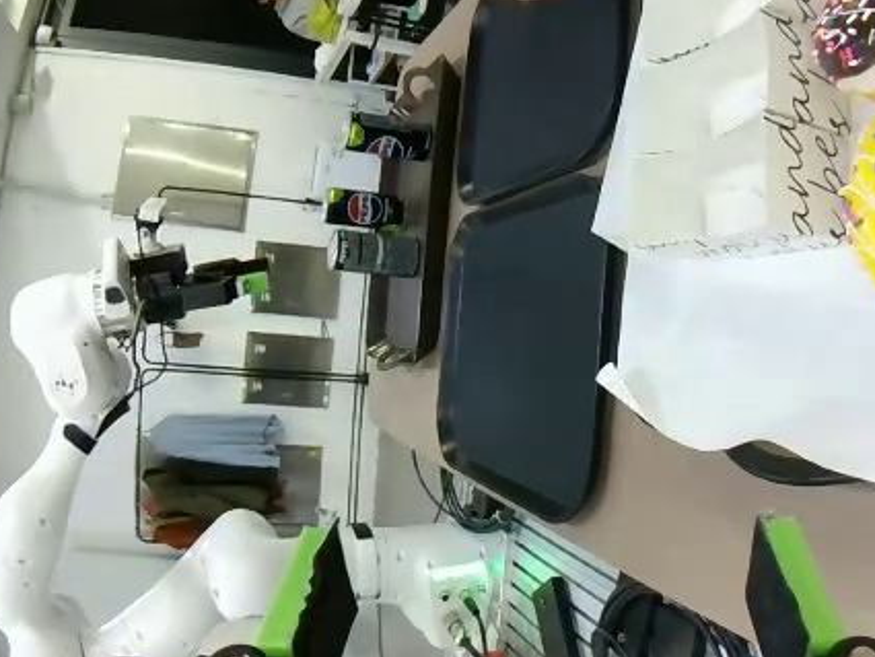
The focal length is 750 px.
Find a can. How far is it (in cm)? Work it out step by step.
Pixel: (353, 209)
Edges: (325, 205), (401, 212)
Span in pixels = sqrt((401 - 325)^2 + (212 - 205)^2) = 76 px
True span ≈ 10.8 cm
Distance from the camera = focal length * true span / span in pixels = 750 * 10.8 / 76 = 106.6 cm
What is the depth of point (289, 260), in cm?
389.7
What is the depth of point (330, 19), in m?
3.070
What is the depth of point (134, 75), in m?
3.551
